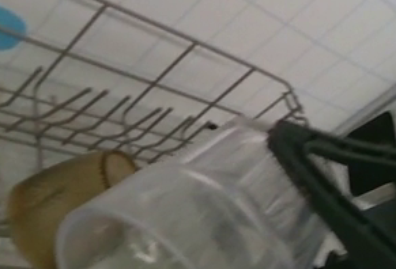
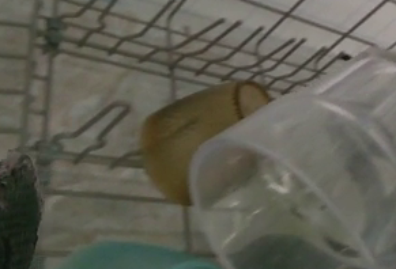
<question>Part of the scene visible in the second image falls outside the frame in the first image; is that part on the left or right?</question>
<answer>left</answer>
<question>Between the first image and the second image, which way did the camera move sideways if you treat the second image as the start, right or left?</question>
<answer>right</answer>
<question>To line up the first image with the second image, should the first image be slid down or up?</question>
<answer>up</answer>
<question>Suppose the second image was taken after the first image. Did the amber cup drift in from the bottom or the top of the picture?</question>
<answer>the bottom</answer>
